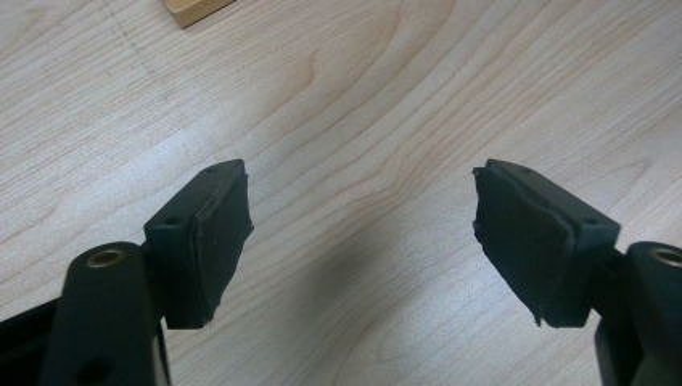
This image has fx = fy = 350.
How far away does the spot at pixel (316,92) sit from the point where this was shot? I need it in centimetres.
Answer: Close to 16.4 cm.
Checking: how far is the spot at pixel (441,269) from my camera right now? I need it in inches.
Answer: Somewhere near 5.8 in.
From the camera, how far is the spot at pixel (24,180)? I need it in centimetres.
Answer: The depth is 15.0 cm.
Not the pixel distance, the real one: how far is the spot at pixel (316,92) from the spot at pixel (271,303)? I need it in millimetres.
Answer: It comes to 96 mm.
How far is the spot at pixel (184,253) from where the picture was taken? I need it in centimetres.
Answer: About 7.3 cm.
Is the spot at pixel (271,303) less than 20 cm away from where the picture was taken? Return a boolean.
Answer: true
